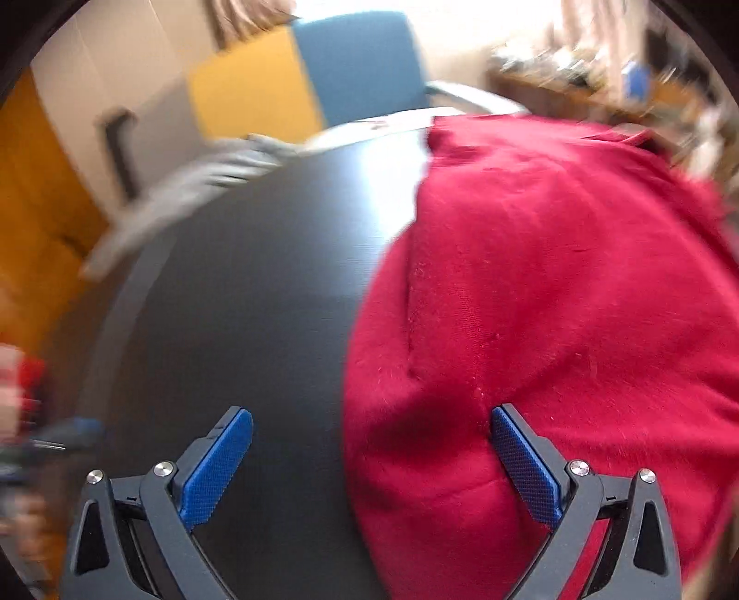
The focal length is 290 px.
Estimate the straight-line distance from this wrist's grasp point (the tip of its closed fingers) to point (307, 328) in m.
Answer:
0.052

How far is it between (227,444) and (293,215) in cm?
20.0

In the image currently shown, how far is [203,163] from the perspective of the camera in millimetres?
607

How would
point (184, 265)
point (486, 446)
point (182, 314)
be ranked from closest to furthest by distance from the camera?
1. point (486, 446)
2. point (182, 314)
3. point (184, 265)

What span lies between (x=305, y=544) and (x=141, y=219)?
0.928 meters

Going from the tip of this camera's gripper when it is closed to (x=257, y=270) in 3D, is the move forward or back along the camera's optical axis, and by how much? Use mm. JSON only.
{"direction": "forward", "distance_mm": 67}

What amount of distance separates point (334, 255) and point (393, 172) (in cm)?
11.4

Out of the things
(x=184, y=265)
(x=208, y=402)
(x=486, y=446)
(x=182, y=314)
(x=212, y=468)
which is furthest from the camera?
(x=184, y=265)

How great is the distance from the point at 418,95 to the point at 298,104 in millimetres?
371

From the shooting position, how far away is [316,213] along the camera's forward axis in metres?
0.221

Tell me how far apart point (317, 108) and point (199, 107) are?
404mm

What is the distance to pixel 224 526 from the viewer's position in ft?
0.315

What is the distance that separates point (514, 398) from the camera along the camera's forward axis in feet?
0.319

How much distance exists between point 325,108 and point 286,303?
0.817 metres

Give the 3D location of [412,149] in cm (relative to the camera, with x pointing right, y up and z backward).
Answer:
(4.7, 18.4, -26.2)

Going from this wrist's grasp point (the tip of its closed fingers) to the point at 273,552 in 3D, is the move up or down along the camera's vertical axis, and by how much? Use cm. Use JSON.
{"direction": "down", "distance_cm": 6.4}

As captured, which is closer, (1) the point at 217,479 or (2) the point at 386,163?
(1) the point at 217,479

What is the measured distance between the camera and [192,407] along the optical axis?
140mm

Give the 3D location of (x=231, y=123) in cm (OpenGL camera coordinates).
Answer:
(-43.9, 63.1, -66.0)

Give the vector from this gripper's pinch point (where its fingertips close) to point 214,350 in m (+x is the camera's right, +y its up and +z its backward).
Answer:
(-0.100, 0.017, -0.032)

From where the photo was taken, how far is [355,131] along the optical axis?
0.561 metres

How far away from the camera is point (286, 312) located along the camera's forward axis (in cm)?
16.3

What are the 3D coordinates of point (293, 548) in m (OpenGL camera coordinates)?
(-0.031, -0.095, -0.087)

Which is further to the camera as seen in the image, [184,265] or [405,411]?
[184,265]

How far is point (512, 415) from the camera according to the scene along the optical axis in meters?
0.086

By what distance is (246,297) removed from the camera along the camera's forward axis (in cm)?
18.2

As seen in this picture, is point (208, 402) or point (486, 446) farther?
point (208, 402)
